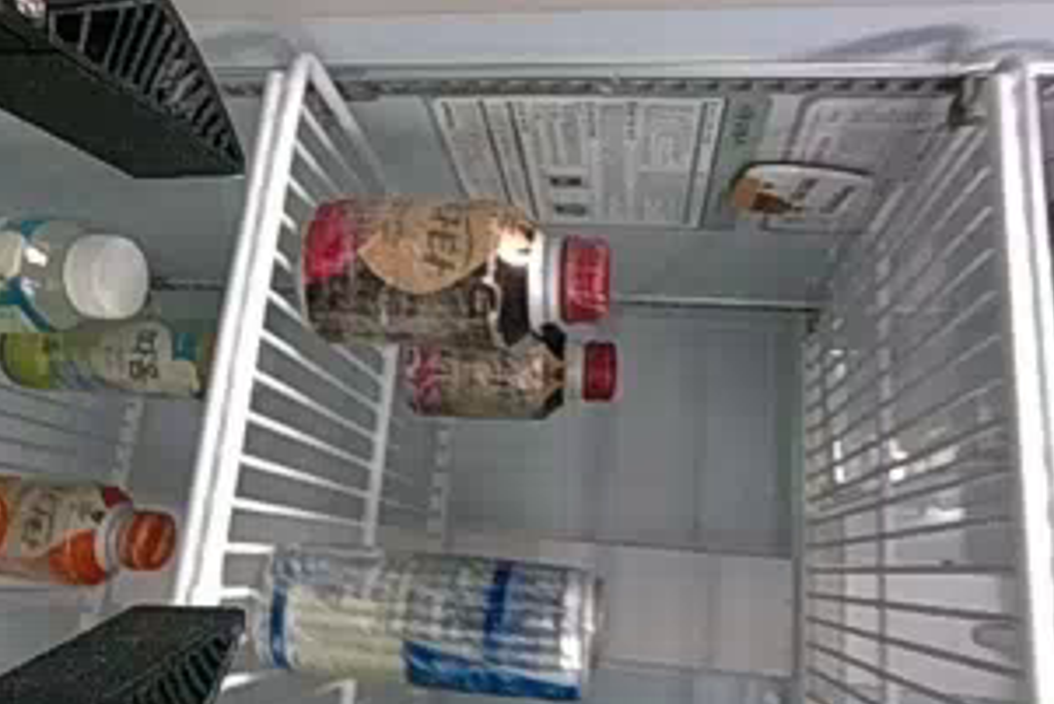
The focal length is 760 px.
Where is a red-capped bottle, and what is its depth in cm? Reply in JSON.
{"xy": [82, 537], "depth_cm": 46.4}
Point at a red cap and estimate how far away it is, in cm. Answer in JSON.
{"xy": [586, 250], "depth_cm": 31.8}
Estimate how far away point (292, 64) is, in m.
0.32
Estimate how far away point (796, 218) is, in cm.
44.0
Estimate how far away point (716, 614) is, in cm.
55.6
